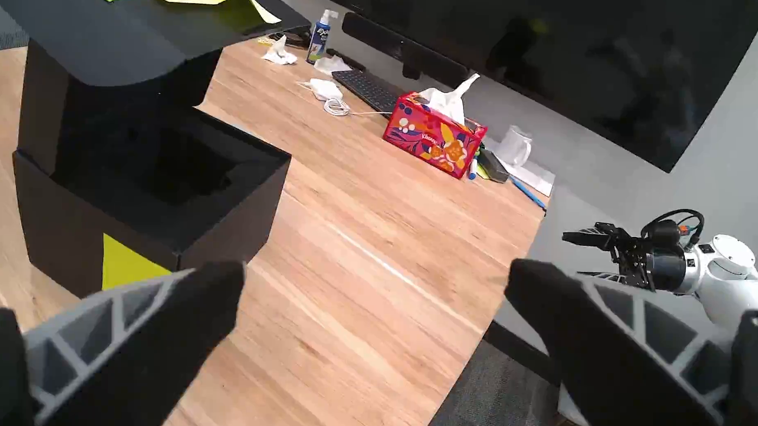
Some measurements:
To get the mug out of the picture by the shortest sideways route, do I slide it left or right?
Right.
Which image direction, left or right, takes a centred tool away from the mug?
Left.
